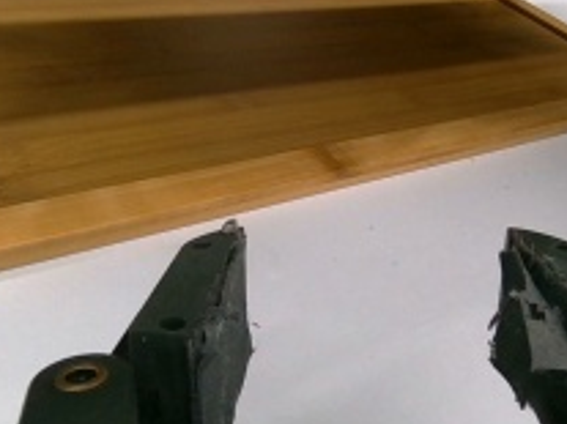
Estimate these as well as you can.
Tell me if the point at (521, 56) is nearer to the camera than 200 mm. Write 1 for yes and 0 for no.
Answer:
0
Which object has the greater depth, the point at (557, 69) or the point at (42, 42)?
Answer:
point at (557, 69)
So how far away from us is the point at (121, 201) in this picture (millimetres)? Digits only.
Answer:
223
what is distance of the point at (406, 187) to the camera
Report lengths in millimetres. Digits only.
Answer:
276
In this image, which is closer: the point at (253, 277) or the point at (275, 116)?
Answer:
point at (253, 277)
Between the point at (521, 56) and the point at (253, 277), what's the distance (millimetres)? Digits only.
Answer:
299
